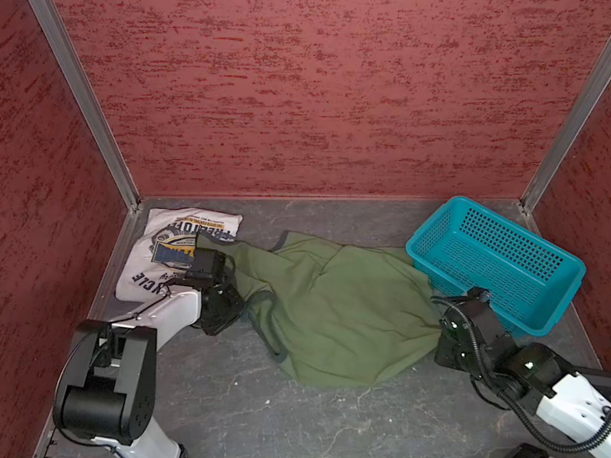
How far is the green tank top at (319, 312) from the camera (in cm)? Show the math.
Edge pixels: (313, 239), (325, 386)
Physical size ≈ 37.3 cm
Size in the image = √((325 − 313)² + (386 − 239)²) = 147 px
Focal length ≈ 410 px
Depth = focal length × physical size / size in the image = 410 × 37.3 / 147 = 104.0 cm
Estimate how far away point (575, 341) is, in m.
0.985
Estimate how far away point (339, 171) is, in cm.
118.6
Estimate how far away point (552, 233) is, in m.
1.175
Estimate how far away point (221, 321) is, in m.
0.860
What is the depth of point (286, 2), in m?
0.836
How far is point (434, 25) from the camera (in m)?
0.882
